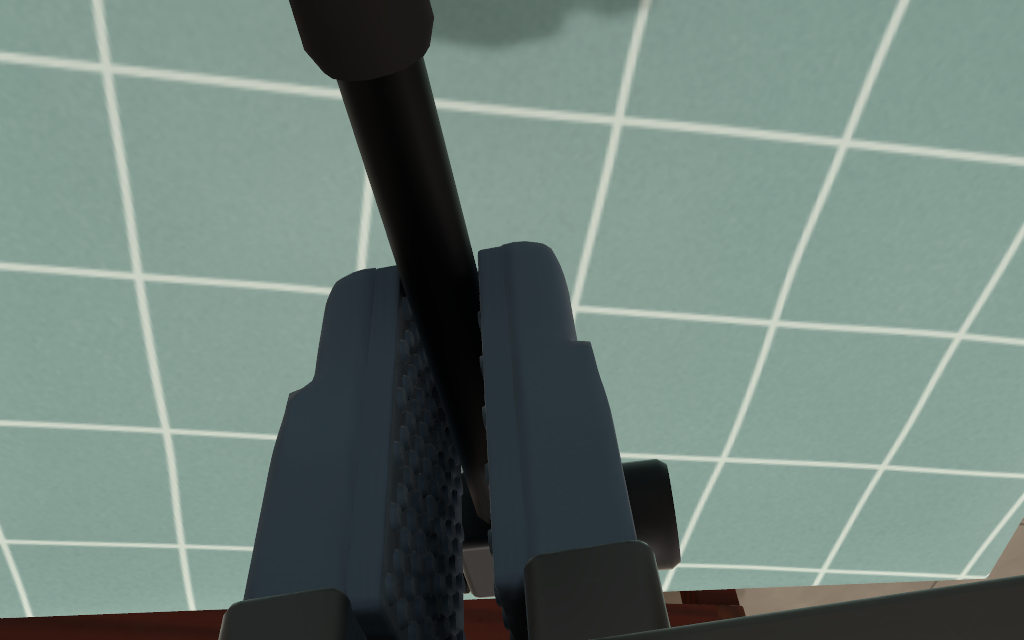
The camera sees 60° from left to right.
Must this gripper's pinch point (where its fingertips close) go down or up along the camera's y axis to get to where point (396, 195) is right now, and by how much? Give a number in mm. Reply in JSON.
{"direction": "up", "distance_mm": 20}

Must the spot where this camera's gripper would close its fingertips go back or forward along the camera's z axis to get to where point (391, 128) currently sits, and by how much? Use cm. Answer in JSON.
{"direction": "back", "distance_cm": 3.4}

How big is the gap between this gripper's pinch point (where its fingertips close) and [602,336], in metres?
0.13

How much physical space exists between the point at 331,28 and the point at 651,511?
0.09 metres

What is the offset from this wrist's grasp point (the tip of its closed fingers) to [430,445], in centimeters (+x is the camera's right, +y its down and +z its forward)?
(-0.4, 1.1, -1.6)

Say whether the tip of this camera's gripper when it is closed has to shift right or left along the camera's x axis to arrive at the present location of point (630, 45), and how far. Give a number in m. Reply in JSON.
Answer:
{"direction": "right", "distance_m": 0.034}

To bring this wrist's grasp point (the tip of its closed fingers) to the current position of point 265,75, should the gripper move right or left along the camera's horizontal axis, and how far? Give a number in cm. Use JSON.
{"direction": "left", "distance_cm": 5.0}

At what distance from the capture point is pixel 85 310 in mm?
243

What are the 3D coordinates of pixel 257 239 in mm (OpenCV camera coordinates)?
(-66, -21, 232)

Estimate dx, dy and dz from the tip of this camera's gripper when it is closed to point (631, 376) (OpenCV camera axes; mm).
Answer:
(43, 12, 140)

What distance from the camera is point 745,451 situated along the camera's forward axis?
0.29 m

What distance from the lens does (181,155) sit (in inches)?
8.48

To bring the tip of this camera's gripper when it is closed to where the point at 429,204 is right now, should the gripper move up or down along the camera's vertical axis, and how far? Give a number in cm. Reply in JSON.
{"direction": "up", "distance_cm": 1.9}

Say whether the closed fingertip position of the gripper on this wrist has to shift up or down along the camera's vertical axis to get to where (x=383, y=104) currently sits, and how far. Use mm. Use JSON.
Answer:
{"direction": "up", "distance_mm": 28}

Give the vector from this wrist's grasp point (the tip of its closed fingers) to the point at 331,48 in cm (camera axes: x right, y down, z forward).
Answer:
(-1.2, -3.3, -4.1)

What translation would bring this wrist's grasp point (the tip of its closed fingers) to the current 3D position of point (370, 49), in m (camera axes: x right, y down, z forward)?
(-0.008, -0.033, -0.042)

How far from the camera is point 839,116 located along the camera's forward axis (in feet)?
0.72

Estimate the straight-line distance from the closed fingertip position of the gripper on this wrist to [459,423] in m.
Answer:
0.01
